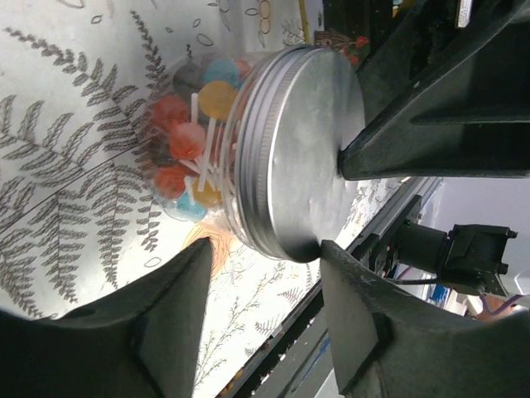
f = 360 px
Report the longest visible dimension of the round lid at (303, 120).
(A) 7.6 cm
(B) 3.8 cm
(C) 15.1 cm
A
